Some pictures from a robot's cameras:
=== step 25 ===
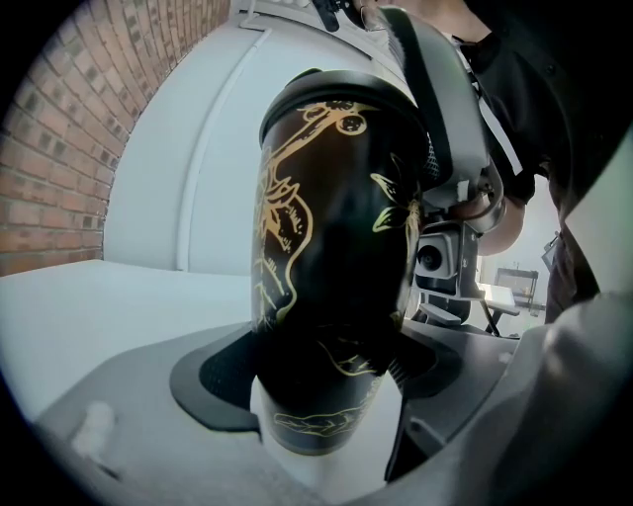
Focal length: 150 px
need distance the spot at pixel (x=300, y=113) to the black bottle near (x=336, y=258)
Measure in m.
0.072 m.
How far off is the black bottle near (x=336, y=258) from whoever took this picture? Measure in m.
0.059 m.
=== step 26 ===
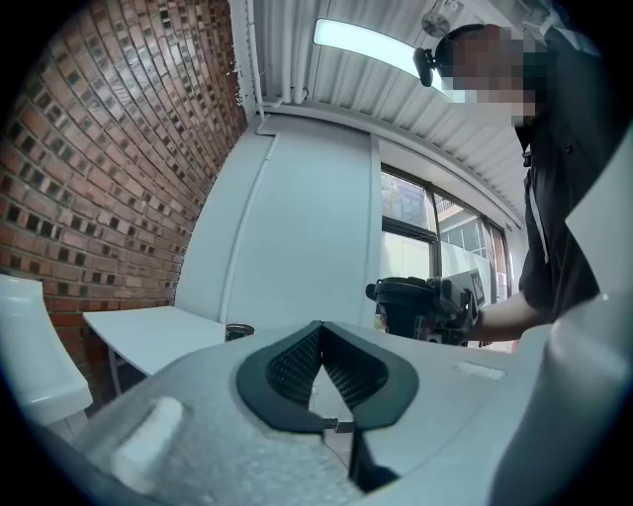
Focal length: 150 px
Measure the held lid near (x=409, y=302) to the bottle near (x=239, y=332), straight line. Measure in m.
0.390 m.
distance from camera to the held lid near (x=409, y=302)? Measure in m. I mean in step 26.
0.154 m.
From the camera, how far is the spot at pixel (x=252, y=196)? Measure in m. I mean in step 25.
0.515 m.
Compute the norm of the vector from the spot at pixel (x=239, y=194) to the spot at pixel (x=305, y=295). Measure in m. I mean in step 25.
0.565 m.
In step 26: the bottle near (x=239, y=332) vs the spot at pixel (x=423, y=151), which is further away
The spot at pixel (x=423, y=151).
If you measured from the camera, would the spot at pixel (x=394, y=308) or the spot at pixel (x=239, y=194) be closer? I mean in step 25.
The spot at pixel (x=394, y=308).
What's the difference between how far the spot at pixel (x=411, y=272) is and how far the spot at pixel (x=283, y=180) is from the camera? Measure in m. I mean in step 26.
0.340 m.
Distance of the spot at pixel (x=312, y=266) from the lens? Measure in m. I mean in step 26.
0.949 m.
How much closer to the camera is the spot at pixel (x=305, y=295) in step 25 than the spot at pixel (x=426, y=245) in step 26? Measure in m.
1.447 m.
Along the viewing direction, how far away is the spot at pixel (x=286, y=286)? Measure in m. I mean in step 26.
0.900 m.
